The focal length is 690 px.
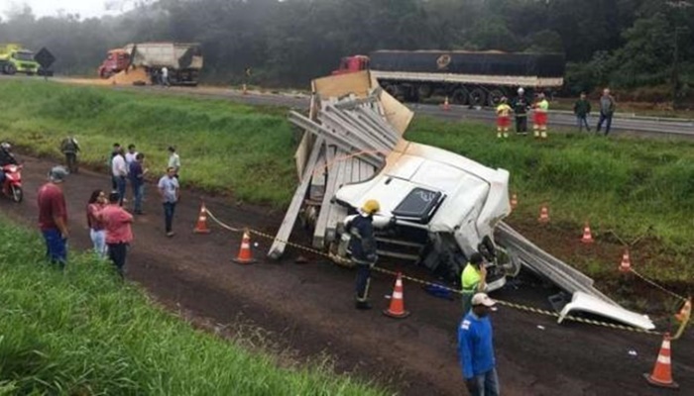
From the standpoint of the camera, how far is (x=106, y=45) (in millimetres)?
78000

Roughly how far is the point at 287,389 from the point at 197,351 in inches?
49.3

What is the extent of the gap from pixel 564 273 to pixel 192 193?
11.3 meters

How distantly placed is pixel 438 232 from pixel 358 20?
44329mm

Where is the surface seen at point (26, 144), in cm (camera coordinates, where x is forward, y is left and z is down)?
(2609, 1212, -204)

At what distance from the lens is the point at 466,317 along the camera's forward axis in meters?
6.88

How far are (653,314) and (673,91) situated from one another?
30.2 meters

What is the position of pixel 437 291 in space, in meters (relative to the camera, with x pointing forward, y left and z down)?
(11.47, -1.51, 1.56)

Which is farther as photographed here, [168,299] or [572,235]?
[572,235]

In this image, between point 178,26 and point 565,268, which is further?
point 178,26

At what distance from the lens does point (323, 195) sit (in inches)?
552

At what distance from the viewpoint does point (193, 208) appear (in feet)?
57.4

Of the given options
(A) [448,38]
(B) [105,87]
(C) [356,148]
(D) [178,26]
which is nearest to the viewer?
(C) [356,148]

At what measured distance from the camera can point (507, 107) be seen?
66.9 feet

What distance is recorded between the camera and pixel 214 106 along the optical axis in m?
29.8

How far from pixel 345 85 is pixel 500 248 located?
22.7 ft

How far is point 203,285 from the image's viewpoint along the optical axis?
11.4 m

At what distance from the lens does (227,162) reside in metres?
22.3

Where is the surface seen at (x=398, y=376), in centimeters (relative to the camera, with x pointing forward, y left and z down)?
(847, -63, 220)

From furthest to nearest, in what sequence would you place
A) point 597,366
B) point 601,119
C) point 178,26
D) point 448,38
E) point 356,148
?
point 178,26, point 448,38, point 601,119, point 356,148, point 597,366

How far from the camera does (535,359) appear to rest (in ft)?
30.0

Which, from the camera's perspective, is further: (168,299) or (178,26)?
(178,26)

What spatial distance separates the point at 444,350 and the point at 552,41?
40.5m
